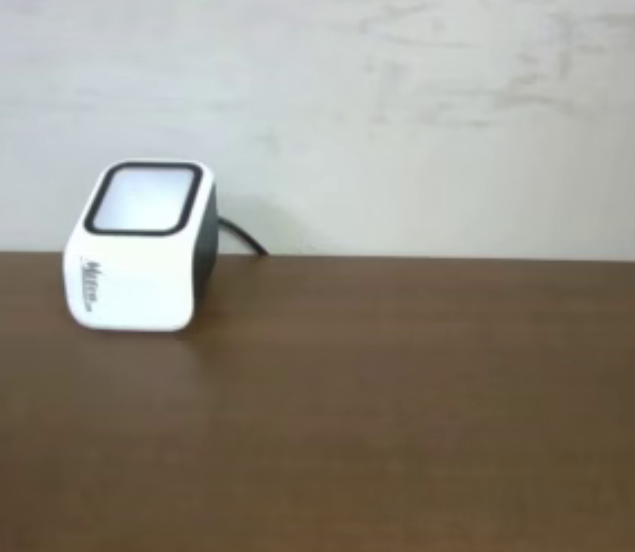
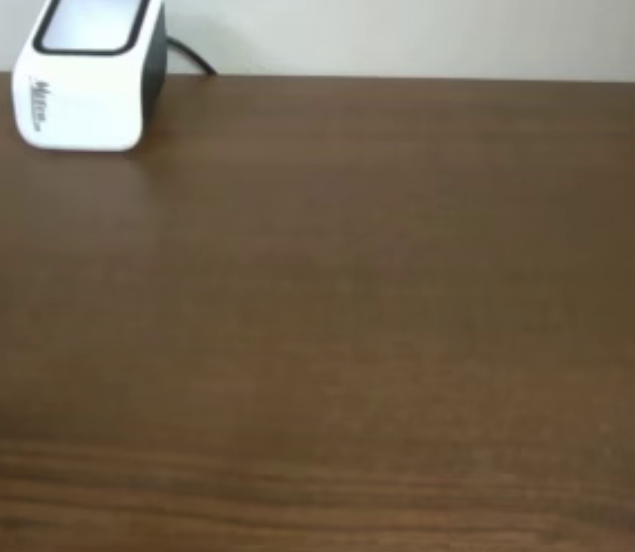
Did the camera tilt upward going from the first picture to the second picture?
No

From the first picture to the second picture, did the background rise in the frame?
Yes

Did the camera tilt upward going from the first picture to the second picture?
No

